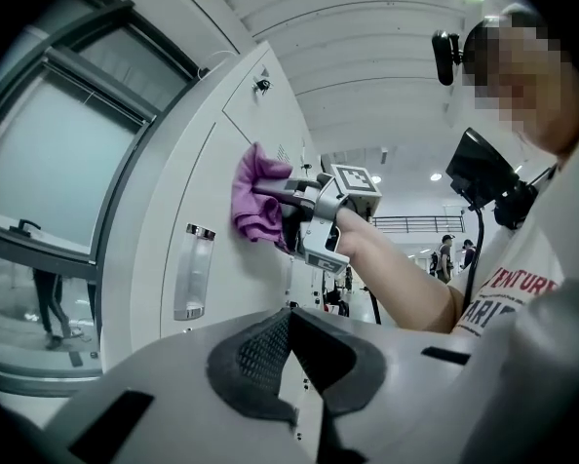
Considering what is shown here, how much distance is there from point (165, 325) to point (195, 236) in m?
0.102

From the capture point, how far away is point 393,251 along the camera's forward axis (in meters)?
0.178

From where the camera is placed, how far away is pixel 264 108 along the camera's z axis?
291mm

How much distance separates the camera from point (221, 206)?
195 mm

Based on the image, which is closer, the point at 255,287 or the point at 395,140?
the point at 255,287

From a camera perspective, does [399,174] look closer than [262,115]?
No

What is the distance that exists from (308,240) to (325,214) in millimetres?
39

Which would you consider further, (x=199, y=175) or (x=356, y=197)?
(x=356, y=197)

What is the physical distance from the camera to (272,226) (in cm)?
21.5

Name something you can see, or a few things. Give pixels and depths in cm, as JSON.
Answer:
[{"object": "cloth", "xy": [254, 197], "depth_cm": 21.4}]

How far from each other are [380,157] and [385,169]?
75.5 cm

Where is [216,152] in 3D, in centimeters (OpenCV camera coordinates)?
(-10.2, -11.2, 18.1)

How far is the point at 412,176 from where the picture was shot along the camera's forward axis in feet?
17.120

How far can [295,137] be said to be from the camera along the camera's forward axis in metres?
0.484

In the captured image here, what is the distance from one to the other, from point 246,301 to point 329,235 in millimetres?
179

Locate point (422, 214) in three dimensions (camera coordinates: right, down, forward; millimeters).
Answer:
(6006, -824, 5285)

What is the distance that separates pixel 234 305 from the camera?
206 millimetres

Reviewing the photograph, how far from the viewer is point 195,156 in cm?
15.1
